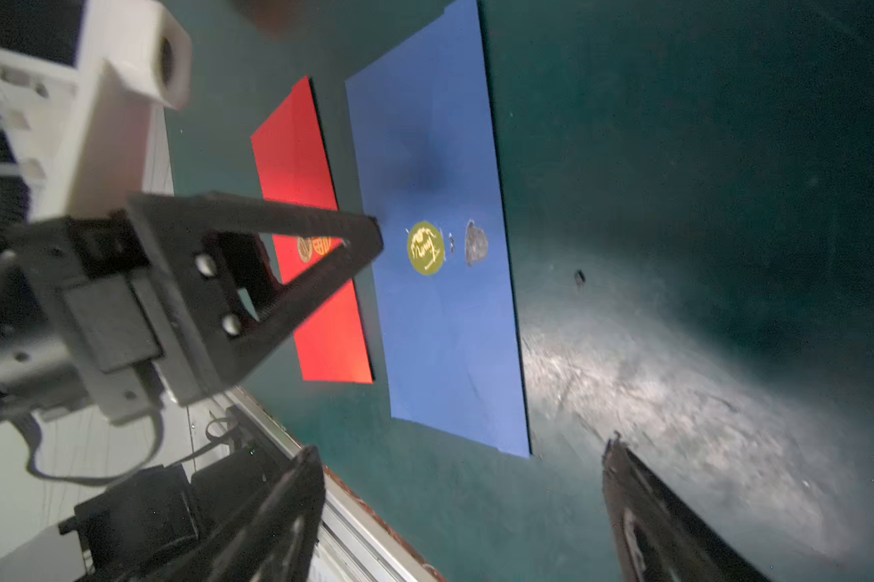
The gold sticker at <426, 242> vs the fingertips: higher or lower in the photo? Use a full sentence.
The gold sticker at <426, 242> is higher in the photo.
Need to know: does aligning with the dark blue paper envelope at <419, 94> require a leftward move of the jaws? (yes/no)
yes
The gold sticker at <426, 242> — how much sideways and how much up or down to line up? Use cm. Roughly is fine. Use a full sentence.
The lateral and vertical move bringing the gripper in line with the gold sticker at <426, 242> is 2 cm left and 1 cm up.
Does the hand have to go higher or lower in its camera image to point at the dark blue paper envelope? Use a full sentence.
In the camera picture, the vertical way to aim at the dark blue paper envelope is up.
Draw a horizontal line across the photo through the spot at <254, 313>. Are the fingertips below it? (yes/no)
Yes.
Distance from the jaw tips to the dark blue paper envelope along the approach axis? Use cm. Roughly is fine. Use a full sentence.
Along the gripper's pointing direction, the dark blue paper envelope lies ahead of the fingertips by 15 cm.
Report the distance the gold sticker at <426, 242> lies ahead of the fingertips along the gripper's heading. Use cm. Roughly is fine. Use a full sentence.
Depth-wise, along the approach, the gold sticker at <426, 242> lies in front of the fingers by 13 cm.
